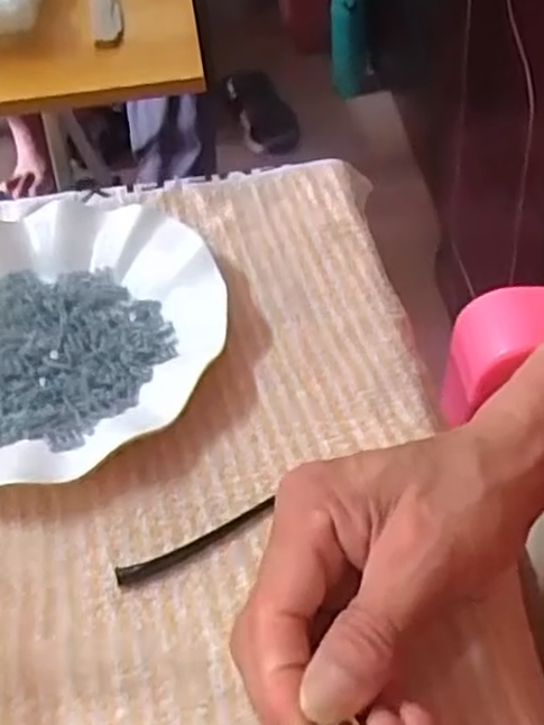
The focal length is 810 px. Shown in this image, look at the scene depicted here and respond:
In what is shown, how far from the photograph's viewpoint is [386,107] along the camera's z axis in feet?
4.751

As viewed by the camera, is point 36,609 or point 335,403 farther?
point 335,403

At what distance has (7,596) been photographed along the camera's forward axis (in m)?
0.365

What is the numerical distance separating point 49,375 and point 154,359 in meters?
0.049

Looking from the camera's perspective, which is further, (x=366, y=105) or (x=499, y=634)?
(x=366, y=105)

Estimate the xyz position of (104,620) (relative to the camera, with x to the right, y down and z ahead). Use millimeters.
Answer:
(-65, 100, 351)

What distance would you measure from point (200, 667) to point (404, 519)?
0.374 feet

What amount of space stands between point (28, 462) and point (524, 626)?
223 mm

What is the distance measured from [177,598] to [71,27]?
535 millimetres

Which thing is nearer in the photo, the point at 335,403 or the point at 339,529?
the point at 339,529

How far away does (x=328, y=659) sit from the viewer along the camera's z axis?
10.60 inches

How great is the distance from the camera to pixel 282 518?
0.290 metres

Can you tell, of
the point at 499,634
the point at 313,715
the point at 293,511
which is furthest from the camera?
the point at 499,634

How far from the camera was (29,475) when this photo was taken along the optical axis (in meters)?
0.376

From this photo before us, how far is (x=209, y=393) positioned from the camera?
1.323 ft

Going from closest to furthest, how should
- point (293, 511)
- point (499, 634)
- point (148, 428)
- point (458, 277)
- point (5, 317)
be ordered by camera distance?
point (293, 511), point (499, 634), point (148, 428), point (5, 317), point (458, 277)

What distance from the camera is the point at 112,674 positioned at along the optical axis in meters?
0.335

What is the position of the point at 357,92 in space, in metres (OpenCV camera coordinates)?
(0.158, -0.505, 1.443)

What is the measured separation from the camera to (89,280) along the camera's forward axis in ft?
1.525

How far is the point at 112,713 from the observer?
328 millimetres

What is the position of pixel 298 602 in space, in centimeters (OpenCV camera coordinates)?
(1.0, 7.7, 27.9)

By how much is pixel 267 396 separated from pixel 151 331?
0.239 feet

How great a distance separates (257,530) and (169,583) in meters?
0.041
